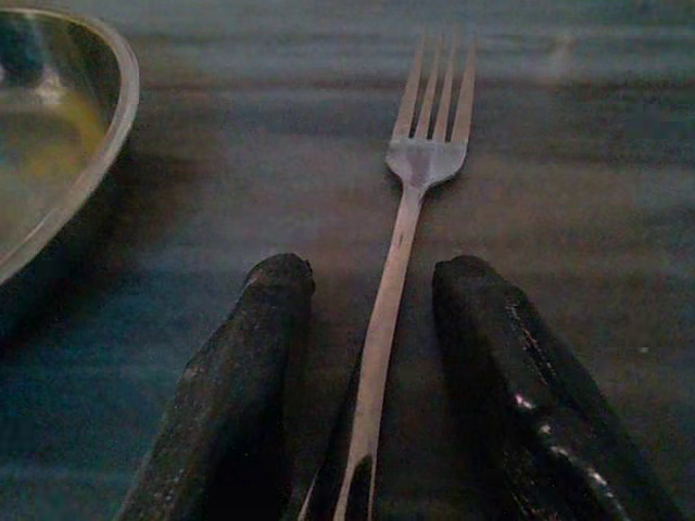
Between the fork at 418,189 and pixel 22,295, the more distant from the lens is the fork at 418,189.
Seen from the camera, pixel 669,290 lies at a depth of 101mm.
The photo places pixel 417,127 at a depth of 135mm.
Measured from the camera, the closer of pixel 330,308 and pixel 320,27 is pixel 330,308.
